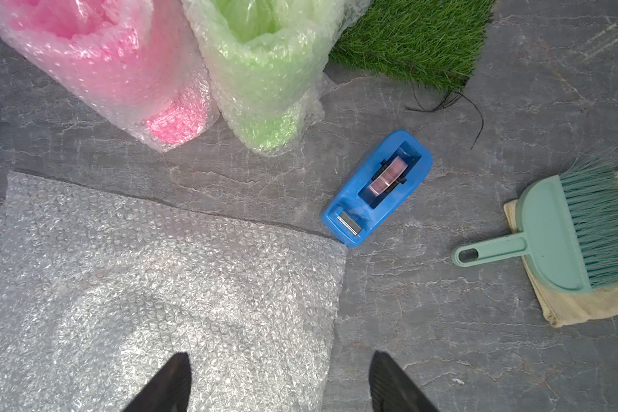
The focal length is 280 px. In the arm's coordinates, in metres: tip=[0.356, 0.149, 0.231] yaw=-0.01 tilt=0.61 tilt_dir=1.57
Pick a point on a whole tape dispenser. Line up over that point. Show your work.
Whole tape dispenser: at (377, 188)
Spot straight below the gripper: (280, 293)
Gap right in the image ~ 0.095 m
Gap up in the image ~ 0.100 m
Image right, in the arm's axes = (cos(yaw), sin(yaw)) = (cos(-0.01), sin(-0.01)) = (1.000, -0.010)
Image up, in the arm's axes = (-sin(yaw), cos(yaw)) = (0.010, 1.000)
Move = gap right * image right + gap up * image up = 0.095 * (1.000, -0.010) + 0.100 * (0.010, 1.000) = (0.096, 0.099) m
Goal = tip + move = (0.356, 0.149) + (0.096, 0.099) = (0.452, 0.248) m
Length of the move = sqrt(0.096**2 + 0.099**2) = 0.138 m
Lined up to begin with (within 0.02 m)? 0.138 >= 0.02, so no
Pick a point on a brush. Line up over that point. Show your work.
Brush: at (564, 237)
Spot straight below the gripper: (280, 293)
Gap right in the image ~ 0.307 m
Gap up in the image ~ 0.058 m
Image right, in the arm's axes = (cos(yaw), sin(yaw)) = (cos(-0.01), sin(-0.01)) = (1.000, -0.010)
Image up, in the arm's axes = (-sin(yaw), cos(yaw)) = (0.010, 1.000)
Move = gap right * image right + gap up * image up = 0.307 * (1.000, -0.010) + 0.058 * (0.010, 1.000) = (0.308, 0.055) m
Goal = tip + move = (0.356, 0.149) + (0.308, 0.055) = (0.664, 0.204) m
Length of the move = sqrt(0.308**2 + 0.055**2) = 0.313 m
Lined up to begin with (within 0.02 m)? 0.313 >= 0.02, so no
